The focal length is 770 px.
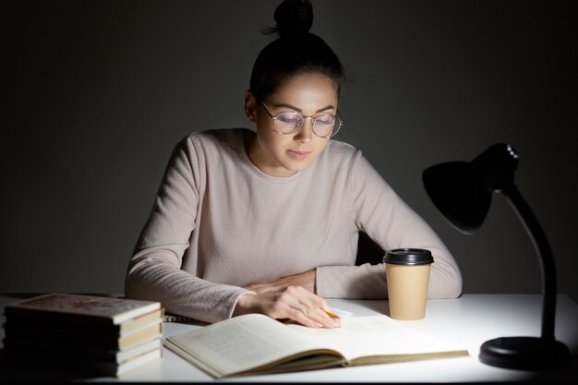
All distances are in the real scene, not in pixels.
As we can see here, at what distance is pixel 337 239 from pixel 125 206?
4.96 feet

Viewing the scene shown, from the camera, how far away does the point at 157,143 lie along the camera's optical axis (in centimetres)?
348

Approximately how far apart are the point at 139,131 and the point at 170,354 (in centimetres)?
218

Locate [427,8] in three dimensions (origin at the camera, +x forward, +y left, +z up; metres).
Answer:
(3.43, -0.62, 0.81)

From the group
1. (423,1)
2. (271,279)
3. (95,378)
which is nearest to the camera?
(95,378)

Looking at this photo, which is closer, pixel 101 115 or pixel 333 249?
pixel 333 249

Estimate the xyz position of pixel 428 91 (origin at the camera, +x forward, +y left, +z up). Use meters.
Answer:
(3.46, -0.62, 0.45)

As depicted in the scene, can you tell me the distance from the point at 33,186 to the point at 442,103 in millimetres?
1889

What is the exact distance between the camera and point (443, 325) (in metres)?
1.69

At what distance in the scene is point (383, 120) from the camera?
137 inches

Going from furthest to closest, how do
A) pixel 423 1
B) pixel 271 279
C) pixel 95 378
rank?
pixel 423 1 > pixel 271 279 > pixel 95 378

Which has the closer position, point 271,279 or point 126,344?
point 126,344

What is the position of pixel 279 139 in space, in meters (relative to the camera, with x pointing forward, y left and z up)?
(2.03, 0.03, 0.14)

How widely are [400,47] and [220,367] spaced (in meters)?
2.42

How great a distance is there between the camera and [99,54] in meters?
3.46

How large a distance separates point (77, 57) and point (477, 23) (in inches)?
70.5

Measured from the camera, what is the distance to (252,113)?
2158 millimetres

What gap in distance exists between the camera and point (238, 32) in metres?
3.44

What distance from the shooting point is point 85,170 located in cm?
350

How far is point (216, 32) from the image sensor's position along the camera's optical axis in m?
3.44

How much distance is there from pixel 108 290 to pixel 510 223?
1851 mm

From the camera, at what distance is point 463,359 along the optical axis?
4.59 ft

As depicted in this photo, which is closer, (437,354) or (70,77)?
(437,354)
